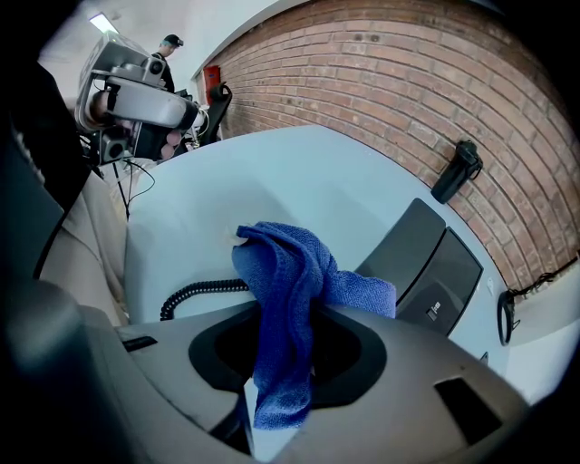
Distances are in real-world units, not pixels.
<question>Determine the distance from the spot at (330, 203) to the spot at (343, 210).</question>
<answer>1.0 inches</answer>
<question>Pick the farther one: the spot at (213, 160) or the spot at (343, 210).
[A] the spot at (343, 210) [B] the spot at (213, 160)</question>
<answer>[B] the spot at (213, 160)</answer>
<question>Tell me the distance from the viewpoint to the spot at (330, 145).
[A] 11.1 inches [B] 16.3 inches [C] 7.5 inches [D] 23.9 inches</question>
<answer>[B] 16.3 inches</answer>
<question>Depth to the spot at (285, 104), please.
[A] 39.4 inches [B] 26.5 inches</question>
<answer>[B] 26.5 inches</answer>
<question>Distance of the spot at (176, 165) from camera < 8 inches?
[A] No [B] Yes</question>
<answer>[A] No</answer>
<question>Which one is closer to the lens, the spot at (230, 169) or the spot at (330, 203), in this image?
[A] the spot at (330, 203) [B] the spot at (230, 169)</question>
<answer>[A] the spot at (330, 203)</answer>
